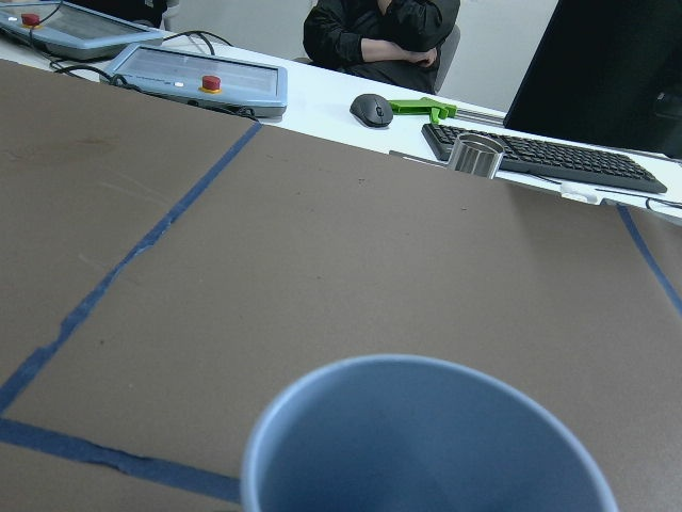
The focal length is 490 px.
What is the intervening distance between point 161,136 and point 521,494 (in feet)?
1.434

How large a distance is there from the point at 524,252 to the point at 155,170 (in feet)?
1.050

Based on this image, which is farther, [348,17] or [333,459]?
[348,17]

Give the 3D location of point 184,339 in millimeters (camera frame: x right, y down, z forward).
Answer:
(-85, 46, 267)

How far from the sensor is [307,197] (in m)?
0.426

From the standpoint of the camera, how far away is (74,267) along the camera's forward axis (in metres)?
0.296

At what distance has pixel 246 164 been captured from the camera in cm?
45.4

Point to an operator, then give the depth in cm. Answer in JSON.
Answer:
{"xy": [378, 38], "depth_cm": 148.5}

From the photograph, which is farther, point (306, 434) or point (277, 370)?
point (277, 370)

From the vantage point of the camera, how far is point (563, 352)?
0.321 metres

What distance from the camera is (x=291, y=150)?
1.632 ft

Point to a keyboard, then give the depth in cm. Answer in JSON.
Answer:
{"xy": [544, 158], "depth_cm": 88.4}

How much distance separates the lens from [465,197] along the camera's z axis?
0.489 metres

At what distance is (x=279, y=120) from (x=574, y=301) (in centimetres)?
59.9

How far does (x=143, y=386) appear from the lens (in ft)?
0.778

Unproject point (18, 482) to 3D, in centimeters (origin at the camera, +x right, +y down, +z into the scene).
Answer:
(-12.5, 8.8, 18.9)

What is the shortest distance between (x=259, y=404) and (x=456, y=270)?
7.72 inches

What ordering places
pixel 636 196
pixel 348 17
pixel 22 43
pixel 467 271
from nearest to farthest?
pixel 467 271, pixel 636 196, pixel 22 43, pixel 348 17

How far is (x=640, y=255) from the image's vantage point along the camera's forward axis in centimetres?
46.1
